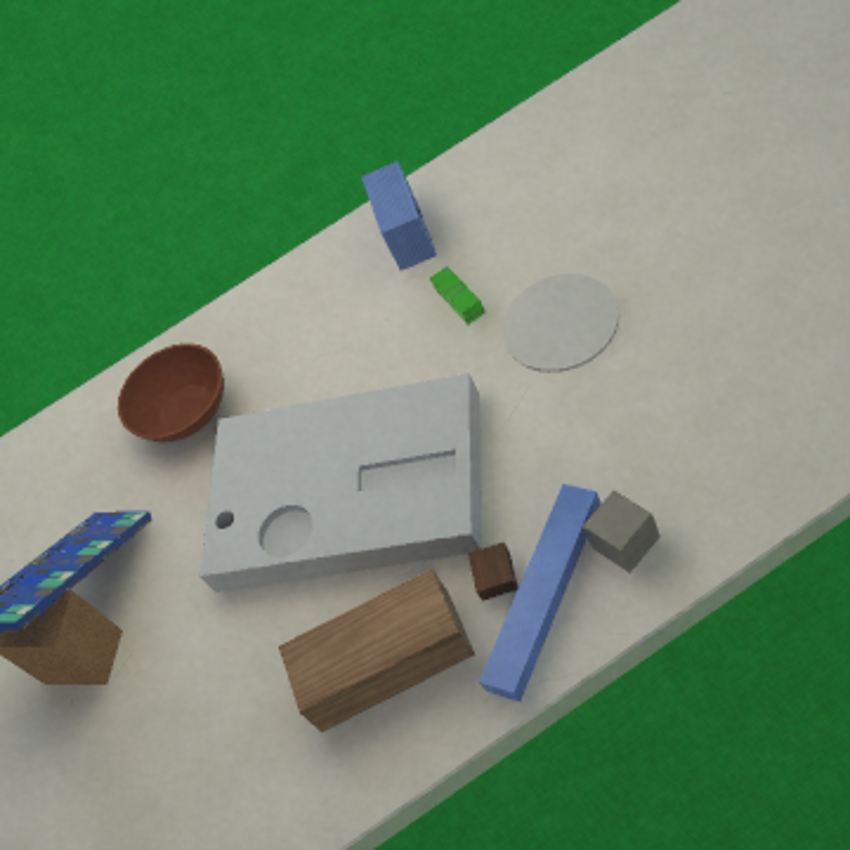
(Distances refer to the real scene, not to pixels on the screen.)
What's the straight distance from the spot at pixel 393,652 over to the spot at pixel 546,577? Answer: About 12 centimetres.
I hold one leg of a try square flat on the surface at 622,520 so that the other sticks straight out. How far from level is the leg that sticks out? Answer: About 90 degrees.
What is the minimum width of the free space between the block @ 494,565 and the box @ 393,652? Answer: About 2 centimetres.
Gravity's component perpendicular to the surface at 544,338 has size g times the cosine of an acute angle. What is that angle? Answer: About 0 degrees.
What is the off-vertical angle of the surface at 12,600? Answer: About 53 degrees.
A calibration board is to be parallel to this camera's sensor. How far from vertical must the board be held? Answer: About 52 degrees.
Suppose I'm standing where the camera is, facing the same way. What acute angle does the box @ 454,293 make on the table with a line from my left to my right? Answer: About 58 degrees.
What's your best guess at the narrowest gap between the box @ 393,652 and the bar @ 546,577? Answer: About 2 centimetres.
